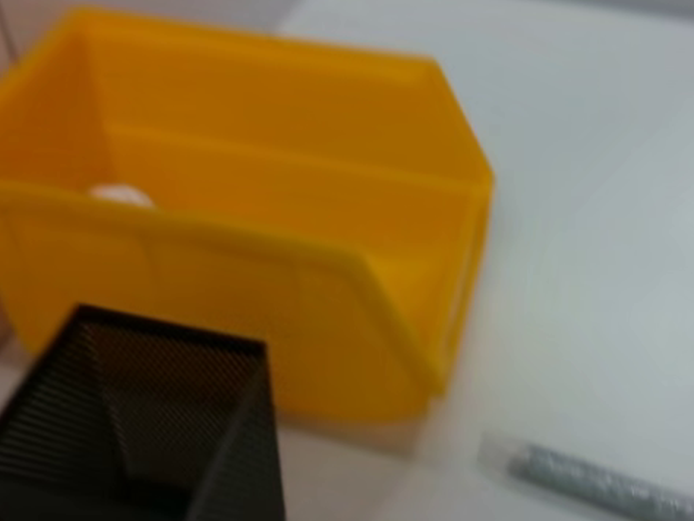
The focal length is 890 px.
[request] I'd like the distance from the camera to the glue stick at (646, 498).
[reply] Around 0.368 m.
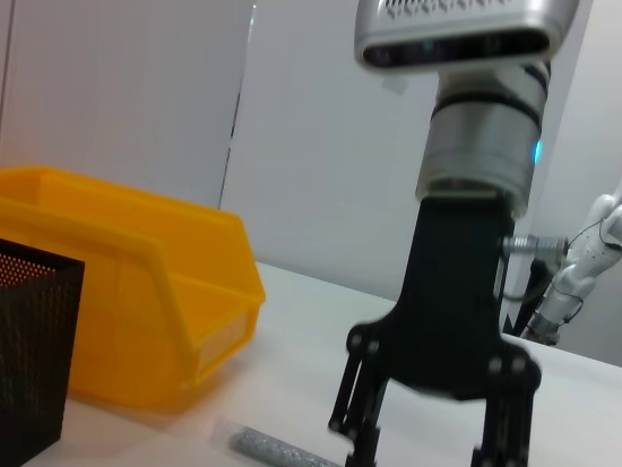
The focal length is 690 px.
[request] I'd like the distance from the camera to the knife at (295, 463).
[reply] Around 0.417 m.
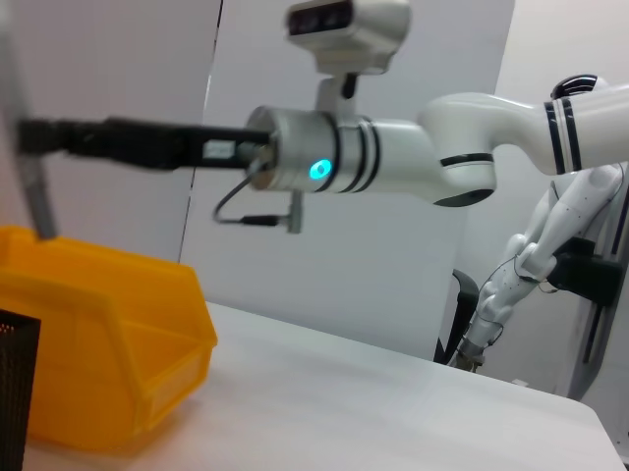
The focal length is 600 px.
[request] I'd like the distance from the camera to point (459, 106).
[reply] Around 0.576 m.
